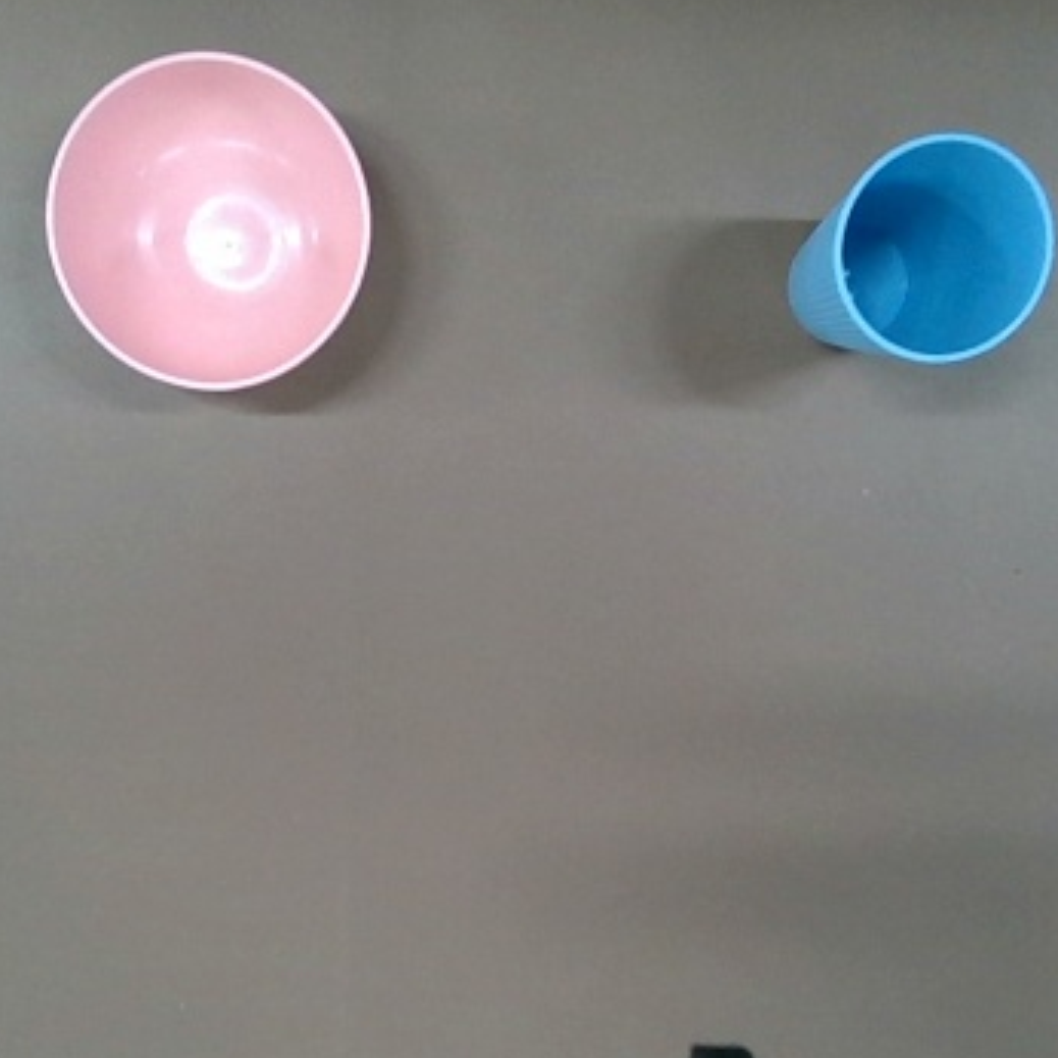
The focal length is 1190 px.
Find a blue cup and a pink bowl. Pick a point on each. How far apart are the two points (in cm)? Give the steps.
Blue cup: pixel (928, 267), depth ≈ 51.8 cm
Pink bowl: pixel (209, 191), depth ≈ 52.5 cm
Offset in the image plane ≈ 31.9 cm
Depth offset = 52.5 − 51.8 = 0.7 cm
Straight-line distance = √(offset in the image plane² + depth offset²) = √(31.9² + 0.7²) = 31.9 cm
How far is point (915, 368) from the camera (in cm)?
54.8
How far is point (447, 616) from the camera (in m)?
0.57
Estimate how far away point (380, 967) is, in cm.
59.9
